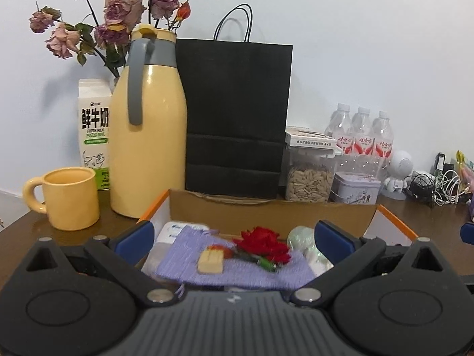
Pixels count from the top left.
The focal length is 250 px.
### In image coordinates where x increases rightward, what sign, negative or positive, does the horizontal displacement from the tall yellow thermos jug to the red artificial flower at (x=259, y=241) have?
positive

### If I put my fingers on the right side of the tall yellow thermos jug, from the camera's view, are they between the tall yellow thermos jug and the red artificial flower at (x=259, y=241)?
yes

